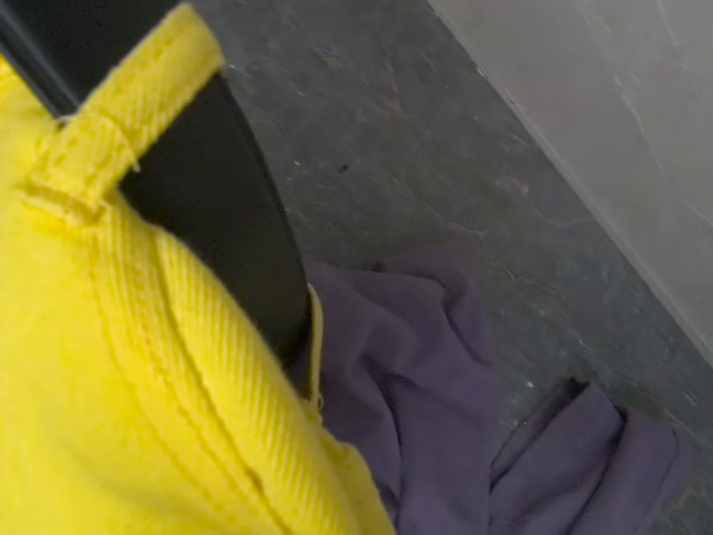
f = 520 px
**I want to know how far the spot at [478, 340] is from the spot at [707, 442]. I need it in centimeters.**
It comes to 25.5 cm.

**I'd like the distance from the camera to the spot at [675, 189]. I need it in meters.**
Roughly 0.435 m from the viewpoint.

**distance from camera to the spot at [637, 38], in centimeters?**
Estimated at 39.2 cm.

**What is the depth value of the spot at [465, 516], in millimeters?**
Maybe 350 mm.

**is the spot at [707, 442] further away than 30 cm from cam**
Yep.

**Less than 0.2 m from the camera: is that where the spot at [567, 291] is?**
Nope.

